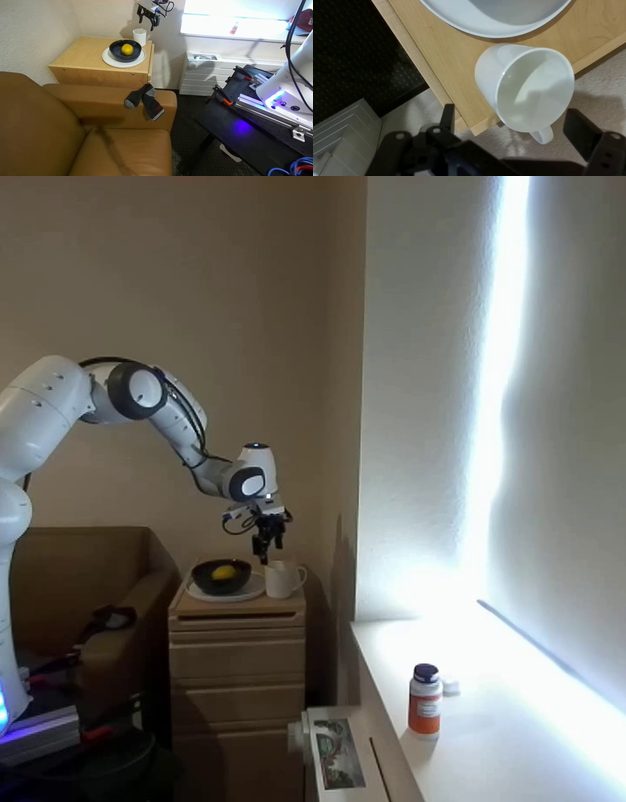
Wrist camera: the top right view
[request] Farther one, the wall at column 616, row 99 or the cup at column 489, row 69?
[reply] The wall
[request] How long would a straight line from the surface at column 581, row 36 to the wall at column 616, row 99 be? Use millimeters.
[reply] Approx. 219 millimetres
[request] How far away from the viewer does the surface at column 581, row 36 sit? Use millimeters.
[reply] Approx. 313 millimetres
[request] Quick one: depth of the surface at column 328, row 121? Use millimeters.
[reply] Approx. 758 millimetres
